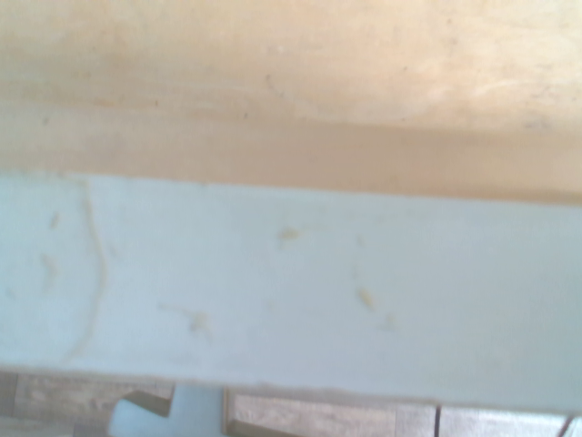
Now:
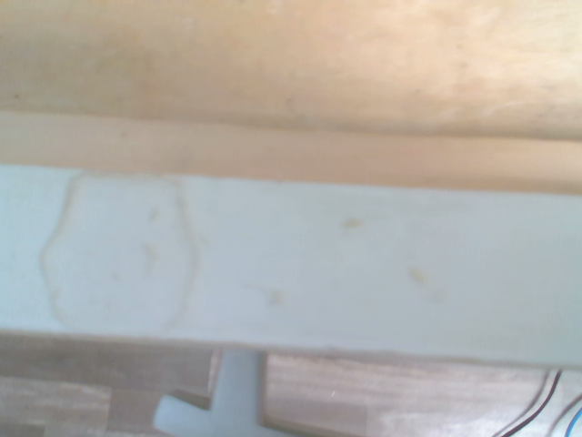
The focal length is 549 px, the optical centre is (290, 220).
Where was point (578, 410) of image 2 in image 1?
out of view
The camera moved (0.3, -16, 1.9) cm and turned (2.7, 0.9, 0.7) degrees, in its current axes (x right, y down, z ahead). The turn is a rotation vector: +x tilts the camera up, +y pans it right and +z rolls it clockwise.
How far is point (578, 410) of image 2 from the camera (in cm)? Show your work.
Same point in image 1: out of view, so can't triangulate
Estimated depth ~ 85.6 cm
